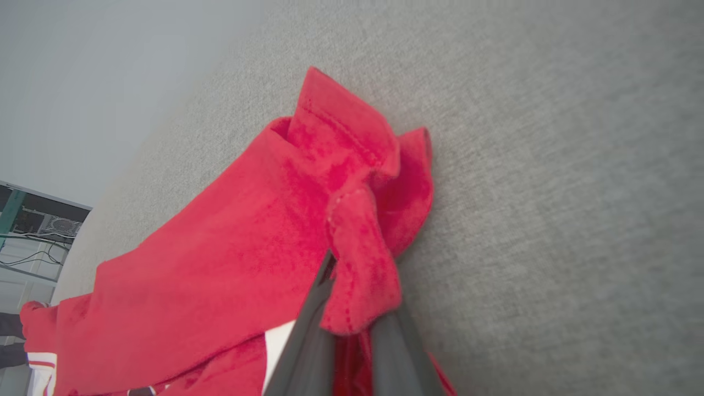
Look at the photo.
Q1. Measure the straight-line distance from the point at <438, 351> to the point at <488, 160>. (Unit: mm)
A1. Around 58 mm

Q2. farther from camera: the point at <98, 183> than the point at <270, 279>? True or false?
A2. True

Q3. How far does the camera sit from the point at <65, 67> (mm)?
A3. Around 526 mm

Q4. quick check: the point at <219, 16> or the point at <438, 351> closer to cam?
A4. The point at <438, 351>

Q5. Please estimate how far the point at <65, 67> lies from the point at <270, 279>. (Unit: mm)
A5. Around 775 mm

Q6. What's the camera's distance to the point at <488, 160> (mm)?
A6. Around 81 mm

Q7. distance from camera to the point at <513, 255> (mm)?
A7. Around 72 mm

